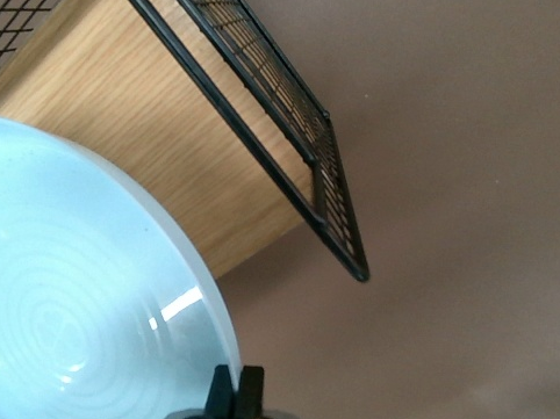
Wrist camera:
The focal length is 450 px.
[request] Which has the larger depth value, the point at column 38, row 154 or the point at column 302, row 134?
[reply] The point at column 302, row 134.
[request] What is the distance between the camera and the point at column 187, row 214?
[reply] 9.7 inches.
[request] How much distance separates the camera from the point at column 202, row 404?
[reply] 6.8 inches.
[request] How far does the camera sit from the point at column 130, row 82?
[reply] 8.6 inches.
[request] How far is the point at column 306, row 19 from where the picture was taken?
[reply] 13.8 inches.
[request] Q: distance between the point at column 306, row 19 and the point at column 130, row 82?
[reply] 7.2 inches.
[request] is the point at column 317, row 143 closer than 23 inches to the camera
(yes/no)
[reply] Yes.
